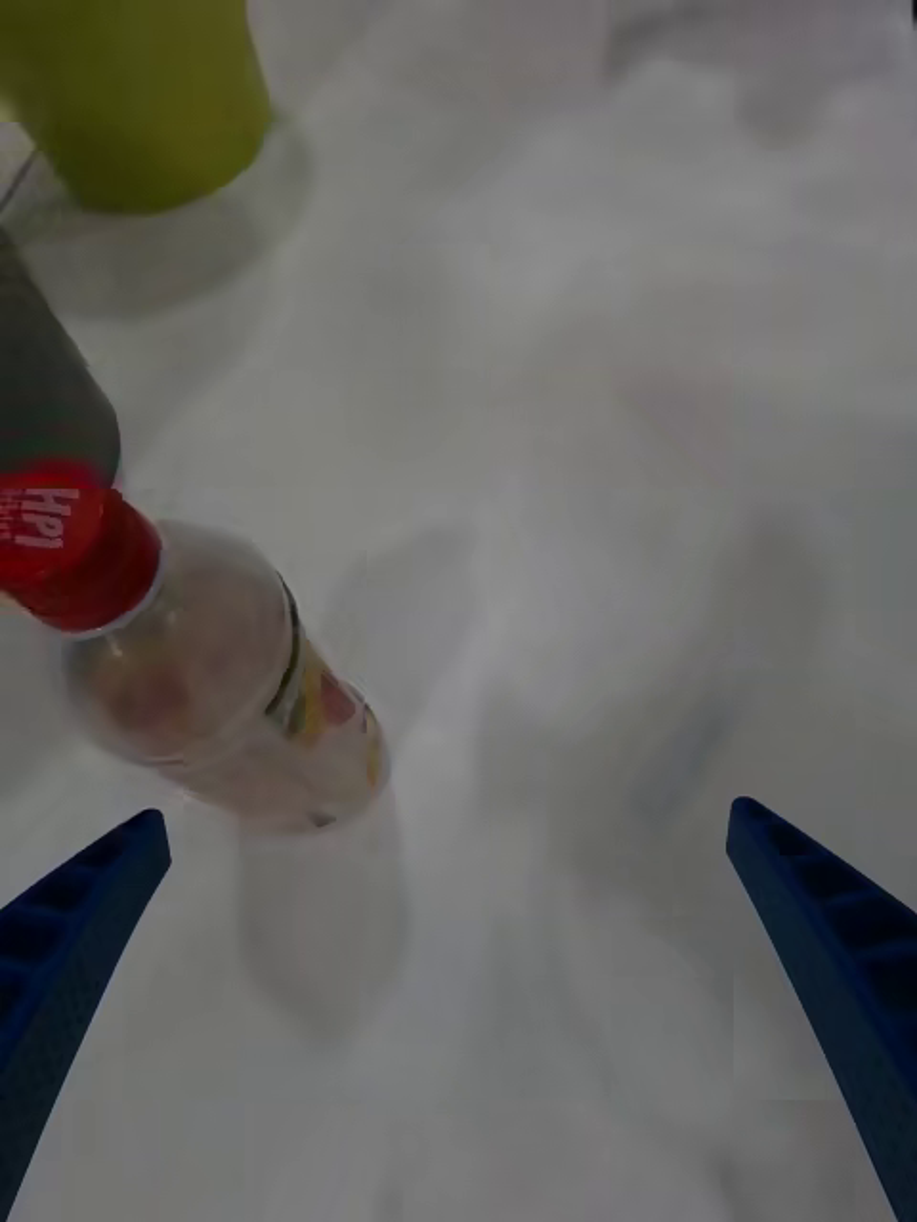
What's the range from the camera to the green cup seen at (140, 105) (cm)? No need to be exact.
44
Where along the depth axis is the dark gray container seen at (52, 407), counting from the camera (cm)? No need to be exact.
35
